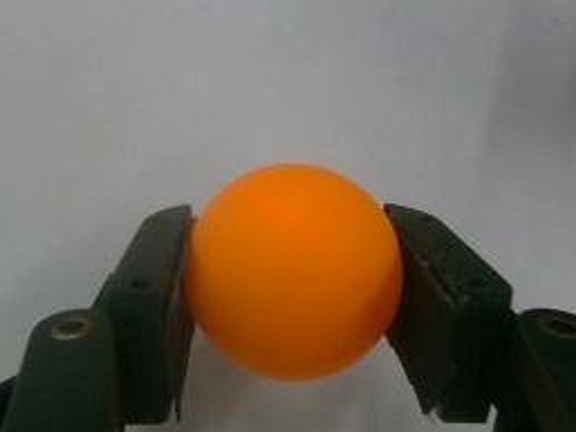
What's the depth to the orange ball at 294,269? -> 69 millimetres
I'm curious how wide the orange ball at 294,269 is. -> 33 millimetres
